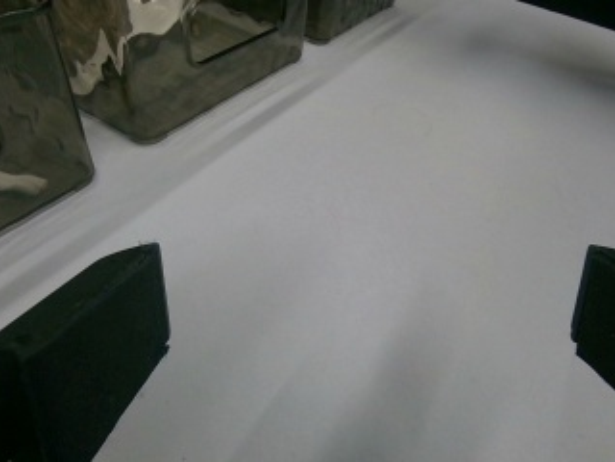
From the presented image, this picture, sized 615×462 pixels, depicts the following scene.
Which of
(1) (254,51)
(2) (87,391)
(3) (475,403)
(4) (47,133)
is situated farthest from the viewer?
(1) (254,51)

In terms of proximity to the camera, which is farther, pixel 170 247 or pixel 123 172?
pixel 123 172

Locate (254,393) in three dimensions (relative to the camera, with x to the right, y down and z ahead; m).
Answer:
(-0.018, 0.055, 0.143)

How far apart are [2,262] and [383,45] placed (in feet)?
1.00

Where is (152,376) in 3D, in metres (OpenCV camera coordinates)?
(-0.052, 0.049, 0.143)

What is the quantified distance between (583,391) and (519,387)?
0.03m

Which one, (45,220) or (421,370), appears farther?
(45,220)

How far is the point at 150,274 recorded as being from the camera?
7.9 cm

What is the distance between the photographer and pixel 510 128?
282mm

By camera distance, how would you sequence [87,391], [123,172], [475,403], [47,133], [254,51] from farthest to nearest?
[254,51] → [123,172] → [47,133] → [475,403] → [87,391]

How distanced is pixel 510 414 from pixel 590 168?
193 mm

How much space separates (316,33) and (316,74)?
49 mm

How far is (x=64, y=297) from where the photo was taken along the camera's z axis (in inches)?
2.69

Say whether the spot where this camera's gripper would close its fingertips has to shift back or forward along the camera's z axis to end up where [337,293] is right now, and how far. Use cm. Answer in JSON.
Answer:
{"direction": "forward", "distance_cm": 6.2}

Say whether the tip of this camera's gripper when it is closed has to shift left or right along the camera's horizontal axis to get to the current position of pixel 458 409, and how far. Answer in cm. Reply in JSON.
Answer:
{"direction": "right", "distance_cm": 3.8}

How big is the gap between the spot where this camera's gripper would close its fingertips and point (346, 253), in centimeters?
7.7

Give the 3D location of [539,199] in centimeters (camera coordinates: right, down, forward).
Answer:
(13.4, -1.8, 23.4)

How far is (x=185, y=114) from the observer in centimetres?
23.1

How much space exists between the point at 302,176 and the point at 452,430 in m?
0.14

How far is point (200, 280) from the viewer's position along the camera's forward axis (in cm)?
17.1

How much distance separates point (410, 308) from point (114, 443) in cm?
11.5

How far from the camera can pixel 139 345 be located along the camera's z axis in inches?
3.06

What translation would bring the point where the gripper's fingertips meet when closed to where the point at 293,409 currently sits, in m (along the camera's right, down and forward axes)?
(-0.021, 0.052, 0.028)

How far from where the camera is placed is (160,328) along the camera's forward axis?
0.08 meters

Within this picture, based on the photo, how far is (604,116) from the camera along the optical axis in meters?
0.31

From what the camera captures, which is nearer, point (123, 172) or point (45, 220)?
point (45, 220)

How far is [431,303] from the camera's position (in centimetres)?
17.6
